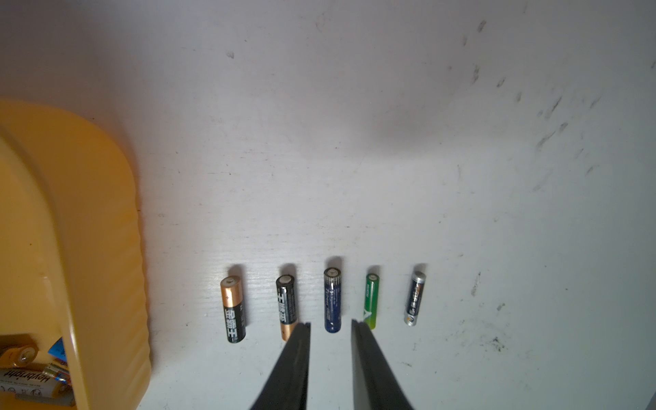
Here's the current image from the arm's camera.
How much farther forward along the approach axis is the black-and-copper battery near (231, 284) than the fingertips? No need to be exact. Don't use digits. -> Sixty-two millimetres
what's the forward distance to the green battery near (372, 278) from the fingertips along the gripper's axis
No need to be exact. Don't use digits. -> Seventy millimetres
So if I just push forward from here, do I pass within 30 millimetres of the green battery near (372, 278)? Yes or no? -> No
Identify whether the black-and-copper battery near (231, 284) is left or right of the gripper in the image. -> Left
